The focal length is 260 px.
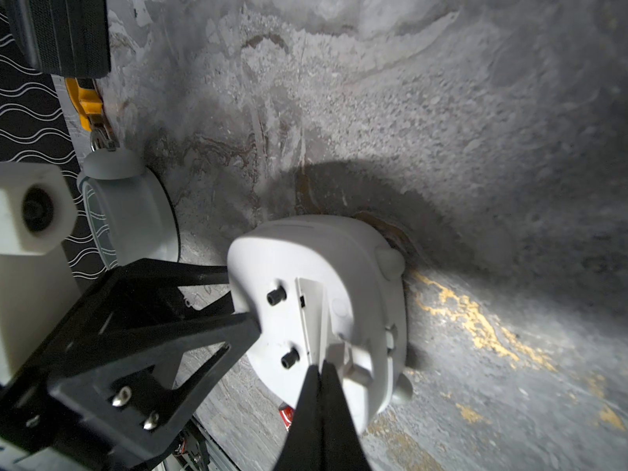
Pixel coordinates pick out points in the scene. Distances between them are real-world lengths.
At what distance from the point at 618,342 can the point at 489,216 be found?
1.95 inches

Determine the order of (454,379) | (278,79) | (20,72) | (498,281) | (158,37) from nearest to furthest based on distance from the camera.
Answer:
(498,281), (454,379), (278,79), (158,37), (20,72)

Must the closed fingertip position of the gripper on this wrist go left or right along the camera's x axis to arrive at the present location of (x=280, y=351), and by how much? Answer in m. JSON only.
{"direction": "left", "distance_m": 0.021}

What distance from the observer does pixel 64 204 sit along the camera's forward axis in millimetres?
128

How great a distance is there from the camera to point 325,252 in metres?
0.10

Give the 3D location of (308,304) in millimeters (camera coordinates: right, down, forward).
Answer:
(-2, 28, 115)

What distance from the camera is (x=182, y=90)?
20.9cm

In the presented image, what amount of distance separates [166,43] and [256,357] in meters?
0.23

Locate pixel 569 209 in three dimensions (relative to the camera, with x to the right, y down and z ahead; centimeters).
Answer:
(7.8, -0.7, 7.7)

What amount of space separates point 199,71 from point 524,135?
0.20 metres

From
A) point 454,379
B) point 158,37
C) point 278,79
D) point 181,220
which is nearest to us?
point 454,379

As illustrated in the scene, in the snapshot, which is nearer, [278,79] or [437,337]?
[437,337]

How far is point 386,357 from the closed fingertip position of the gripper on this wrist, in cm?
2.8

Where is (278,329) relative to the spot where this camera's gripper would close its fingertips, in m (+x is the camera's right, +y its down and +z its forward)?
(-0.022, -0.006, 0.035)

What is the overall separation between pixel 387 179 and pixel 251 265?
0.07 metres

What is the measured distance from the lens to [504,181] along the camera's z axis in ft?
0.28

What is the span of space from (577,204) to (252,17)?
164 millimetres

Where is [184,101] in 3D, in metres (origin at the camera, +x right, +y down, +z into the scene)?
(-0.102, -0.099, 0.211)

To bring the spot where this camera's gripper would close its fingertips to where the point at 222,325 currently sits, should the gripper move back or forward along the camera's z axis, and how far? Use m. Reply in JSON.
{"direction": "forward", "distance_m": 0.037}

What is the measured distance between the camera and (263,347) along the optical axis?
0.476 feet

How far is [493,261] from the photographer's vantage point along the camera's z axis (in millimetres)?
94

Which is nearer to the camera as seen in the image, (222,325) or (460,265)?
(460,265)

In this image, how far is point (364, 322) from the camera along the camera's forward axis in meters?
0.10

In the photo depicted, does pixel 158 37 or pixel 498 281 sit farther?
pixel 158 37

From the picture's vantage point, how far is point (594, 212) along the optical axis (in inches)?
2.88

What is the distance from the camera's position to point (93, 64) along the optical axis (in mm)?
284

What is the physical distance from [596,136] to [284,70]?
0.417 ft
